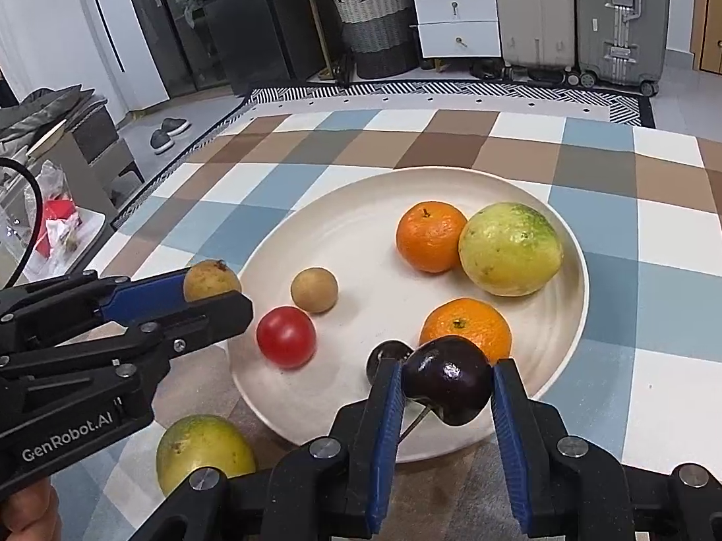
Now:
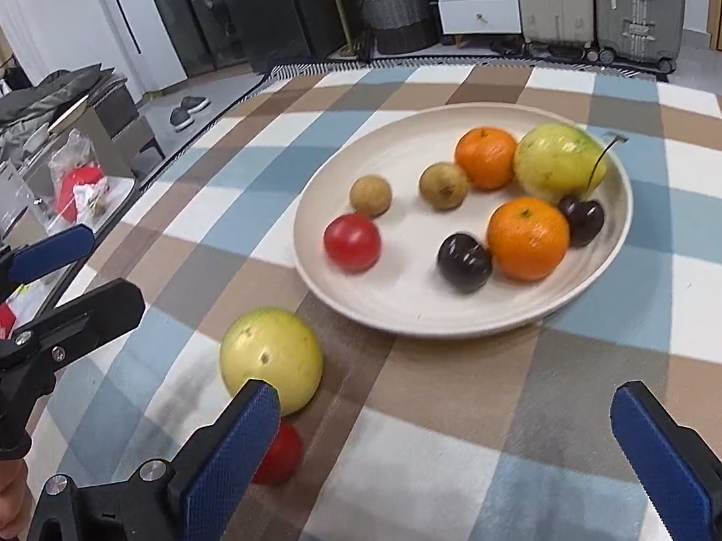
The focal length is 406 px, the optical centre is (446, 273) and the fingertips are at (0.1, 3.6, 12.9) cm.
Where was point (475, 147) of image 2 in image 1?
[416, 228]
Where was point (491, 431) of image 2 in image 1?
out of view
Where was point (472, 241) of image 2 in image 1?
[405, 348]
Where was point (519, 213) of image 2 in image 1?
[453, 321]
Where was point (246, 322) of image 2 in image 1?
[177, 435]
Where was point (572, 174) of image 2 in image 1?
[516, 269]
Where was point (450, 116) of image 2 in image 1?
[400, 182]
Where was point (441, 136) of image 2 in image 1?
[392, 203]
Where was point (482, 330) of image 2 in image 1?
[404, 461]
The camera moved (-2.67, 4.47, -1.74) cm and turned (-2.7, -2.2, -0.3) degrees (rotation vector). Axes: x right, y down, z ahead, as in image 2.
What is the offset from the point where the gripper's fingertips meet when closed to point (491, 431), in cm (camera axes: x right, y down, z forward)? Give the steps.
Same point in image 1: out of view, so can't triangulate
Depth ≈ 17.6 cm
Right of the camera ≈ 2.1 cm
Down from the camera ≈ 7.2 cm
Offset = (right, down, depth) − fingertips = (2.1, 7.2, 17.6) − (0.1, 3.6, 12.9) = (2.0, 3.6, 4.7) cm
Between the fingers? no
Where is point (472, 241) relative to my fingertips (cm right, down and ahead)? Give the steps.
Same point in image 1: (405, 348)
Lens distortion: small
With the camera's turn undone = (405, 348) rotated by (2.7, 2.2, 0.3) degrees = (421, 328)
Disparity in y = 328 − 241 = 87 px
Pixels from centre = 328 − 273 = 55 px
Depth = (focal length × move down − pixels from centre × move ahead) ÷ disparity = (406 × 4.47 − 55 × (-1.74)) ÷ 87 = (1814.82 − (-95.7)) ÷ 87 = 1910.52 ÷ 87 = 22.0 cm
Right of the camera = (x − centre x) × depth ÷ focal length = (472 − 446) × 22.0 ÷ 406 = 1.4 cm
Down from the camera = (y − centre y) × depth ÷ focal length = (241 − 273) × 22.0 ÷ 406 = -1.7 cm
Offset = (right, down, depth) − fingertips = (1.4, -1.7, 22.0) − (0.1, 3.6, 12.9) = (1.3, -5.3, 9.1) cm
Between the fingers? no
